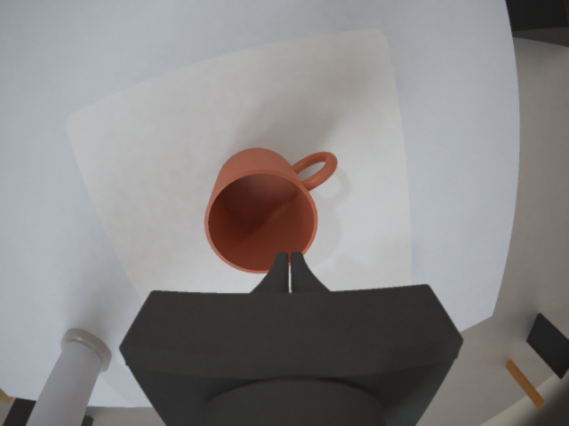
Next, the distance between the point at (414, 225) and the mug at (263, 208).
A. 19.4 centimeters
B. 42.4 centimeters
A
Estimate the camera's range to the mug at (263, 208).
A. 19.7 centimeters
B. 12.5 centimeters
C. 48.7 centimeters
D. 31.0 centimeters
D
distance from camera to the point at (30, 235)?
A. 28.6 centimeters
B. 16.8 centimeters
A
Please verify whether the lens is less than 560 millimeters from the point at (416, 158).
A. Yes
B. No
A
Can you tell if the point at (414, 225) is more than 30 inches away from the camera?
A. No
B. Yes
A
